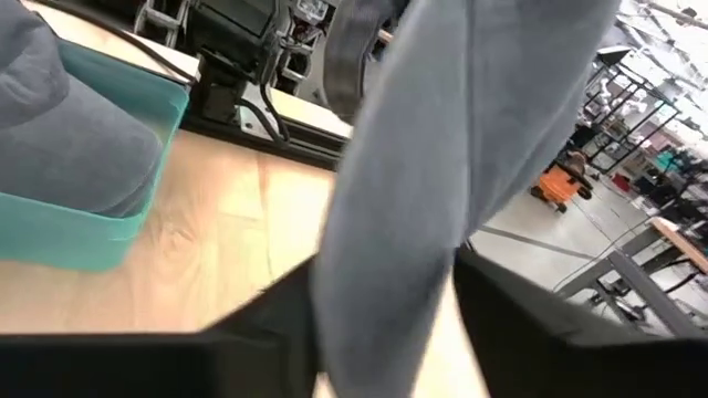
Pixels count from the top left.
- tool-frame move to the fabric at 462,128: 1.4 centimeters to the right, 4.2 centimeters up and 1.3 centimeters back.
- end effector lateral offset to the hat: 20.6 centimeters to the left.
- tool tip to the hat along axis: 15.1 centimeters.
